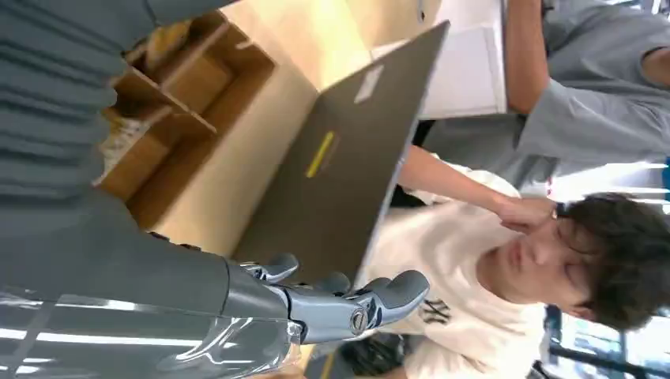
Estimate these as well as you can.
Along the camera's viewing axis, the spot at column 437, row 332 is 778 millimetres out.
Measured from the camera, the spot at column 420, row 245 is 866 millimetres away.
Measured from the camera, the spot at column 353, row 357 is 2229 millimetres away.
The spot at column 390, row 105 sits 390 millimetres from the camera.
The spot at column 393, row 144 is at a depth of 336 millimetres.
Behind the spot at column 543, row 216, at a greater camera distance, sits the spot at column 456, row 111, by 199 millimetres.
